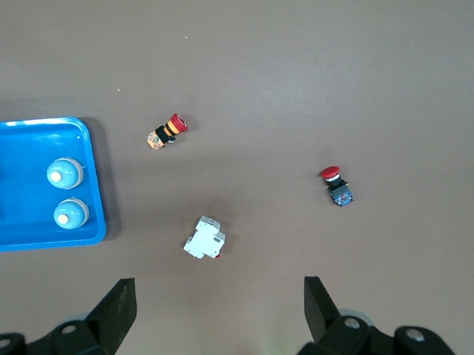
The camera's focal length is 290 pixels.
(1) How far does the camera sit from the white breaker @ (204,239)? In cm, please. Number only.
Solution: 58.7
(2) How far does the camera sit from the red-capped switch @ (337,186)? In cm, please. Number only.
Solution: 57.4
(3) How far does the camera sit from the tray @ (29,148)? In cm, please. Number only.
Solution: 58.8
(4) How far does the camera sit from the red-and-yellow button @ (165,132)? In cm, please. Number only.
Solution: 55.3
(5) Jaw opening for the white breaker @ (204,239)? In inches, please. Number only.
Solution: 2.5
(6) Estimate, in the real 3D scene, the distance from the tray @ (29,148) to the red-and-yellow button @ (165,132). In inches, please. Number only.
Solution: 11.6
